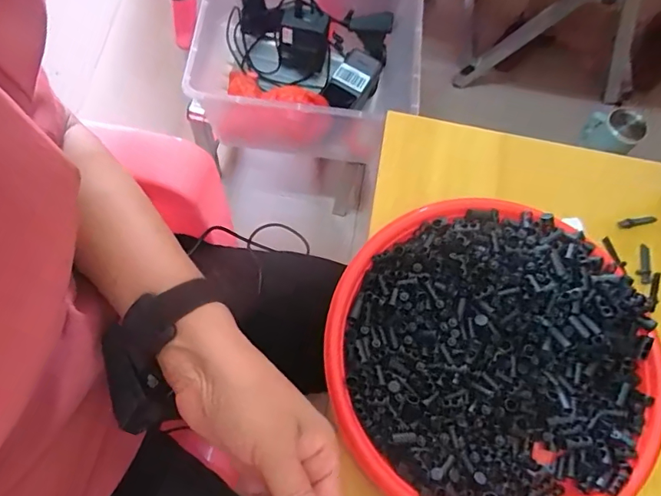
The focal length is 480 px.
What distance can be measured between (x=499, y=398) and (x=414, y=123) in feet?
0.812

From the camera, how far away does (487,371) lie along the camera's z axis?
0.350m

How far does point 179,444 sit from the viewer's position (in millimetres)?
483

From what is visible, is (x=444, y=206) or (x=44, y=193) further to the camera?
(x=444, y=206)

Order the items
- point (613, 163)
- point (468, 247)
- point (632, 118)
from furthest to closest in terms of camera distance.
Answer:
point (632, 118) > point (613, 163) > point (468, 247)

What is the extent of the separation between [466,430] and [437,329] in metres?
0.072

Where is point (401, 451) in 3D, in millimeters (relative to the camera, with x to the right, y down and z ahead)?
(48, 140, 326)

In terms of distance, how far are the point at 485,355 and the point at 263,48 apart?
0.667 metres

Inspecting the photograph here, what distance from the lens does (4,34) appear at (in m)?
0.238

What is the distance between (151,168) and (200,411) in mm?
246

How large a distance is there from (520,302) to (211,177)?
10.86 inches

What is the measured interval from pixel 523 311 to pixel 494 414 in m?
0.077

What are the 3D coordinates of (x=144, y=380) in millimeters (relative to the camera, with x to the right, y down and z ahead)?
(-117, 83, 289)

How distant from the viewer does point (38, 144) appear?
220 mm

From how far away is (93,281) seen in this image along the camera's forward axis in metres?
0.304

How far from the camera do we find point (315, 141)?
714mm

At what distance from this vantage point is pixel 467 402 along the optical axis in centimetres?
34.4

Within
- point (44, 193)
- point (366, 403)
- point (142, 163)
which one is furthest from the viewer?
point (142, 163)

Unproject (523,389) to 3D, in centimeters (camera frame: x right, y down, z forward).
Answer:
(13.7, 10.3, 35.1)

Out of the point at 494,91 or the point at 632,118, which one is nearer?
the point at 632,118

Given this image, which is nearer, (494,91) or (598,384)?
(598,384)

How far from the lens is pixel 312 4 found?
75.6cm

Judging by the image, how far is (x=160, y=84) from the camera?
1.297 metres
